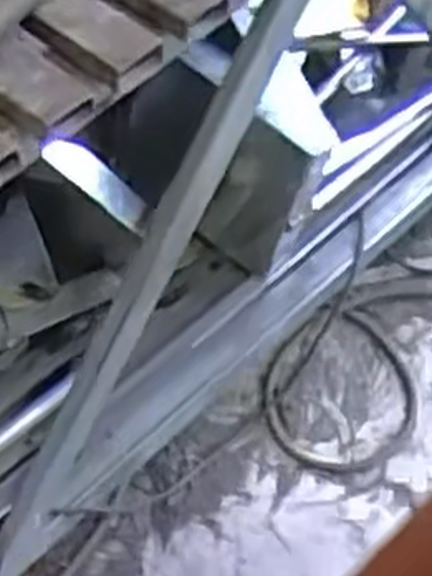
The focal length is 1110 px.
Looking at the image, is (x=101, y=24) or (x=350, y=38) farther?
(x=350, y=38)

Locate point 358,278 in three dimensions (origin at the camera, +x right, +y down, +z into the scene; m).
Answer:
(0.217, -0.013, 1.742)

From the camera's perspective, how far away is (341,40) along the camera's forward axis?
182.4cm

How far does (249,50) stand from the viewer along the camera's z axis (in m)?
1.316

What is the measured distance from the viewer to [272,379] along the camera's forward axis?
165.4 centimetres

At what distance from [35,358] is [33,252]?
151 mm

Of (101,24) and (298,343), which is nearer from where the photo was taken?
(101,24)

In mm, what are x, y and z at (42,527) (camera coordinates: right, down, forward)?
(-220, 304, 1385)

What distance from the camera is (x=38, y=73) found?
0.864m

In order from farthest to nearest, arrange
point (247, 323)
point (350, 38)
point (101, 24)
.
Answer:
1. point (350, 38)
2. point (247, 323)
3. point (101, 24)

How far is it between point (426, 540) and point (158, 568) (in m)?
1.198

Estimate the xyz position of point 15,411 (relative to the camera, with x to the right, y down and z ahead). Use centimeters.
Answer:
(-27.9, 17.2, 152.5)

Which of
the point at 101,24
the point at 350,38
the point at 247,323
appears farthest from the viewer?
the point at 350,38

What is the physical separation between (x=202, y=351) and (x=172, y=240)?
0.277 meters

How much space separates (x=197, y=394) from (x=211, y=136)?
0.406 metres

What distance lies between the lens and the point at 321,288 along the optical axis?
66.05 inches

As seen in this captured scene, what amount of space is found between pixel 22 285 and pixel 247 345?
1.125ft

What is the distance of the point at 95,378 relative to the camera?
1.417m

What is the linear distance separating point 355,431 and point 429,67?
2.239 feet

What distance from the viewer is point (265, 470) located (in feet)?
5.240

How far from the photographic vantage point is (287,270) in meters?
1.637

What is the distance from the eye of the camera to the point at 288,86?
1413mm
